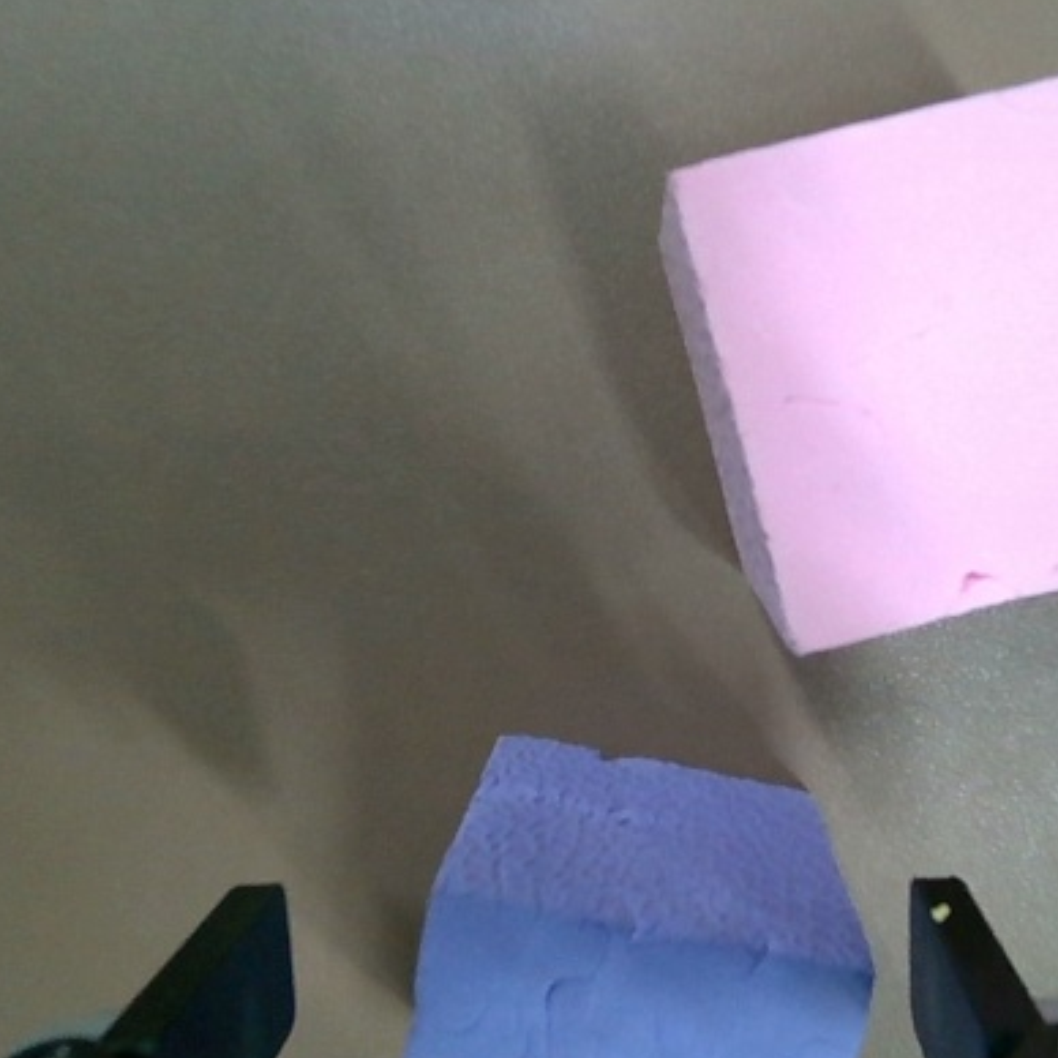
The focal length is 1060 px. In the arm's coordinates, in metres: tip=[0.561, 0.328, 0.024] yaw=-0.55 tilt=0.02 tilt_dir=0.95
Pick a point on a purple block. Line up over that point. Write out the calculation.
Purple block: at (639, 972)
Where the gripper would land: (602, 895)
Error right in the image ≈ 0.007 m
Error up in the image ≈ 0.006 m (measured parallel to the ground, though from here the point appears below the landing spot)
Image right, in the arm's axes = (cos(yaw), sin(yaw)) = (cos(-0.55), sin(-0.55)) = (0.853, -0.523)
Image up, in the arm's axes = (-sin(yaw), cos(yaw)) = (0.523, 0.853)
Move = error right × image right + error up × image up = 0.007 × (0.853, -0.523) + 0.006 × (0.523, 0.853) = (0.009, 0.001) m
Target = tip + move = (0.561, 0.328) + (0.009, 0.001) = (0.570, 0.329) m
Length of the move = √(0.009² + 0.001²) = 0.009 m
Lined up before the move (within 0.02 m)? 0.009 < 0.02, so yes
